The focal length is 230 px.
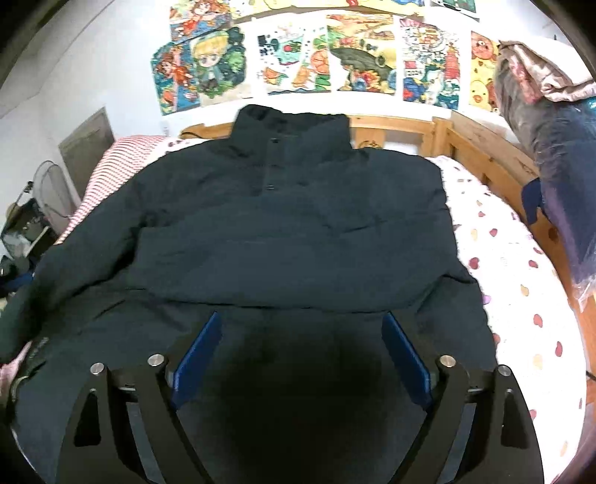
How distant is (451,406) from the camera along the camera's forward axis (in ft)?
0.153

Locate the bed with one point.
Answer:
(522, 298)

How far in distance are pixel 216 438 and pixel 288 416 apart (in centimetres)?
5.5

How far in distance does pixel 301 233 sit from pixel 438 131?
788mm

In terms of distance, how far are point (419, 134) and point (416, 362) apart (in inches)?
36.86

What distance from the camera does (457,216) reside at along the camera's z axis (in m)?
0.293

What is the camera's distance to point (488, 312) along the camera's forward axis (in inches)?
7.15

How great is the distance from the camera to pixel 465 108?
2.033ft

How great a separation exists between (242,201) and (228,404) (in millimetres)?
259

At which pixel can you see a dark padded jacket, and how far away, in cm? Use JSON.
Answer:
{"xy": [291, 238], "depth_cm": 24.5}

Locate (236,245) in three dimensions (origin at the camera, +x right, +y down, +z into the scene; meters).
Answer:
(-0.063, -0.006, 0.226)

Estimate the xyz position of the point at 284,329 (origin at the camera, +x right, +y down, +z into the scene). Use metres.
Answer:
(-0.013, 0.066, 0.191)

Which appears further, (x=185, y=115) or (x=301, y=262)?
(x=185, y=115)

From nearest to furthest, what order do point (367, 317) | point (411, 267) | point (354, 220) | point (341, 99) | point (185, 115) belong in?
1. point (367, 317)
2. point (411, 267)
3. point (354, 220)
4. point (341, 99)
5. point (185, 115)

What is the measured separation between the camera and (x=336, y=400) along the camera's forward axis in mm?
140

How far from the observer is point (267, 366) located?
0.166 metres

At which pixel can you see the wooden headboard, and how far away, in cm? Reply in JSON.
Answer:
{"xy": [391, 126], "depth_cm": 72.0}

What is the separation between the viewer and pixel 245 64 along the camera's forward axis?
66.7cm

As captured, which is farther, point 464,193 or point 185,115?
point 185,115

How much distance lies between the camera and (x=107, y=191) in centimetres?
34.7
